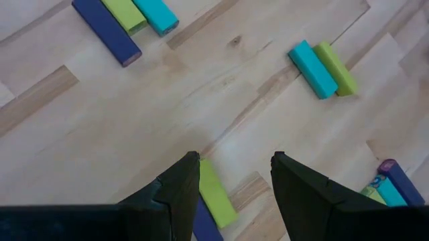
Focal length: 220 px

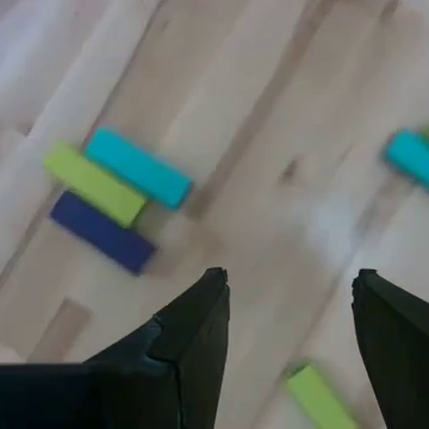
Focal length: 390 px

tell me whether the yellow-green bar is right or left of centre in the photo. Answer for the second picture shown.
right

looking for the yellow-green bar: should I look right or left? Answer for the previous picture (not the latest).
left

